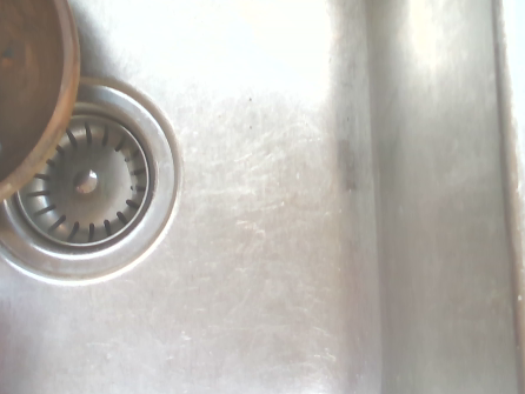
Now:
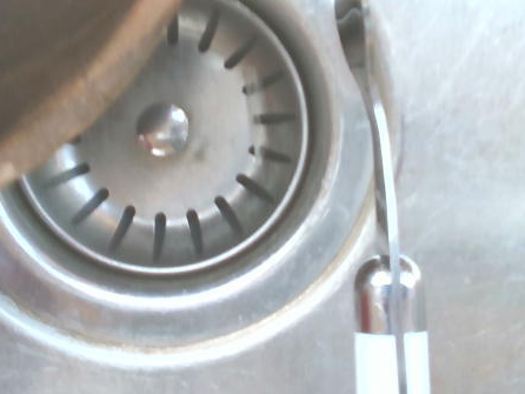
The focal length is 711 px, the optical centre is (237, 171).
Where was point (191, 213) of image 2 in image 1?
[105, 221]
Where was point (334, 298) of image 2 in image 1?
[162, 242]
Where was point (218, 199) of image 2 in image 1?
[118, 212]
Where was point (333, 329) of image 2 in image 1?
[163, 257]
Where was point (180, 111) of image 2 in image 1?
[93, 172]
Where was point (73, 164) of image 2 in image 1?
[47, 205]
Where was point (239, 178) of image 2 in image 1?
[127, 201]
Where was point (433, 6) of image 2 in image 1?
[187, 111]
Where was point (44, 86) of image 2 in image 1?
[22, 160]
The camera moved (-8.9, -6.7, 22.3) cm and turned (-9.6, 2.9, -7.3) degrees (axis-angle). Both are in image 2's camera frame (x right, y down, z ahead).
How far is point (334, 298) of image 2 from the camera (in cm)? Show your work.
Same point in image 1: (162, 242)
Lens distortion: small
Corrected for the turn = (162, 242) rotated by (9.6, -2.9, 7.3) degrees = (125, 110)
Parallax in x = 125 - 334 = -209 px
Pixels from centre = 125 - 237 = -112 px
Depth = (focal length * move right - pixels from centre * move ahead) / parallax = (711 * (-8.9) - (-112) * 22.3) / (-209) = (-6327.9 - (-2497.6)) / (-209) = -3830.3 / (-209) = 18.3 cm
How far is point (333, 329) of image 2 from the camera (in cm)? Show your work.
Same point in image 1: (163, 257)
Lens distortion: small
Corrected for the turn = (163, 257) rotated by (9.6, -2.9, 7.3) degrees = (124, 125)
Parallax in x = 124 - 333 = -209 px
Pixels from centre = 124 - 237 = -113 px
Depth = (focal length * move right - pixels from centre * move ahead) / parallax = (711 * (-8.9) - (-113) * 22.3) / (-209) = (-6327.9 - (-2519.9)) / (-209) = -3808 / (-209) = 18.2 cm
